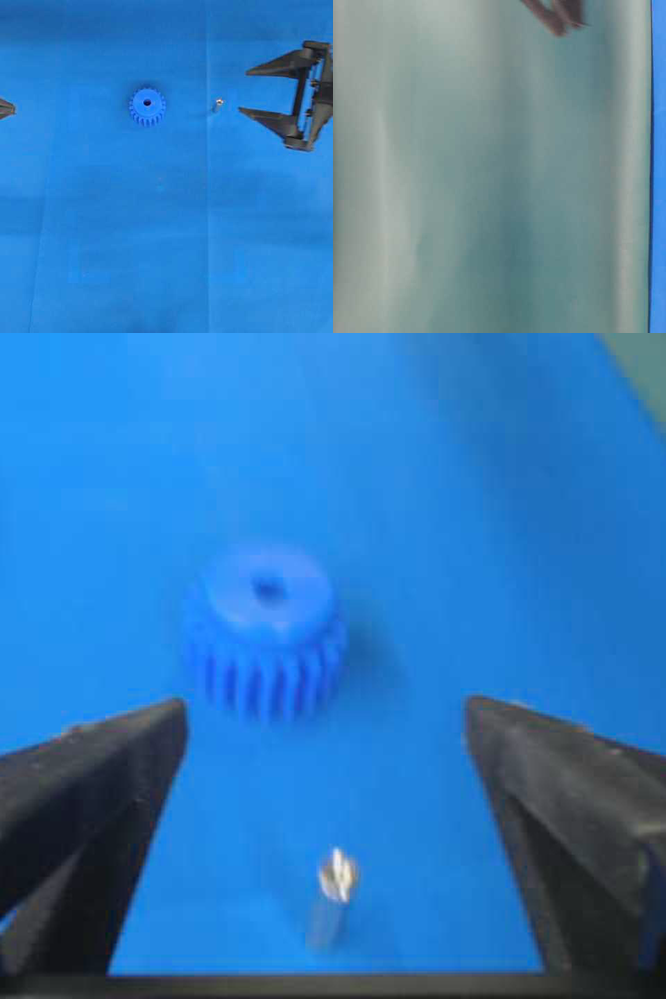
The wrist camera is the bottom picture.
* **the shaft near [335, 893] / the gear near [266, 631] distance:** 104 millimetres
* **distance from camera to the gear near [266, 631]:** 332 millimetres
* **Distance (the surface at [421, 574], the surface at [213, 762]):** 146 millimetres
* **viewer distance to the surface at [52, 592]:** 384 millimetres
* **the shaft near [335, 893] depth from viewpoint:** 272 millimetres
